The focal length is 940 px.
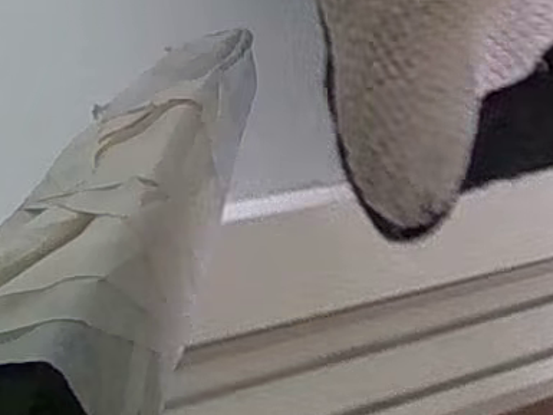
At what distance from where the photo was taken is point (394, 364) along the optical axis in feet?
2.212

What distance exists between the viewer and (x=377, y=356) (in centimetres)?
67.0

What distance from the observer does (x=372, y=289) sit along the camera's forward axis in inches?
26.71

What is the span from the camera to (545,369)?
710 millimetres

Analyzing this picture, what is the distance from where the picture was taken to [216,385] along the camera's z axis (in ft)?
2.084

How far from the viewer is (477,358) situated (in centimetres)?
69.4

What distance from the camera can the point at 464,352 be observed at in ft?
2.269

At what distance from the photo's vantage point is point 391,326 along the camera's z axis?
67.8 centimetres

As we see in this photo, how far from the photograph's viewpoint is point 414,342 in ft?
2.234
